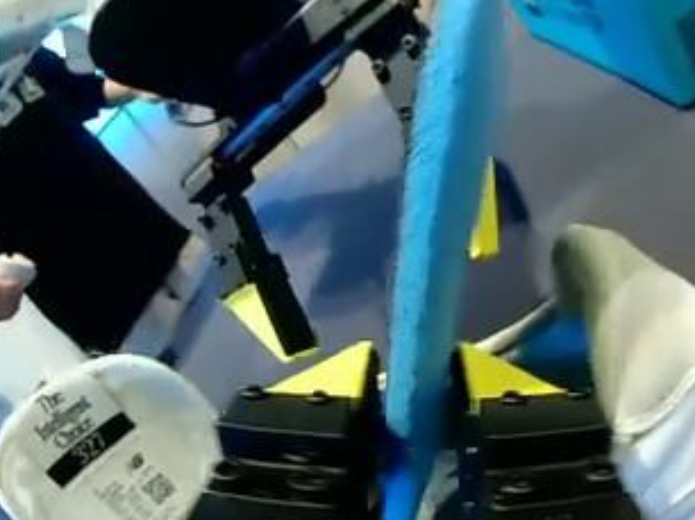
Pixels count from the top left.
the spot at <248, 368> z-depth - 430 millimetres.
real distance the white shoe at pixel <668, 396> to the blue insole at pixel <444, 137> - 72 millimetres.
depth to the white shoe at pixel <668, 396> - 82 millimetres.
